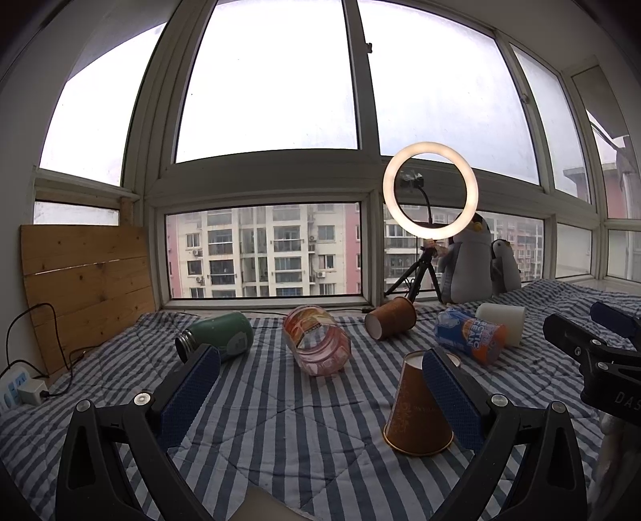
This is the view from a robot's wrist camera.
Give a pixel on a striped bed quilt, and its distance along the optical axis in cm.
<281, 433>, 21.5 cm
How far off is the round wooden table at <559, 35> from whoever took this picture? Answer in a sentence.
This image doesn't seem to have a round wooden table in it.
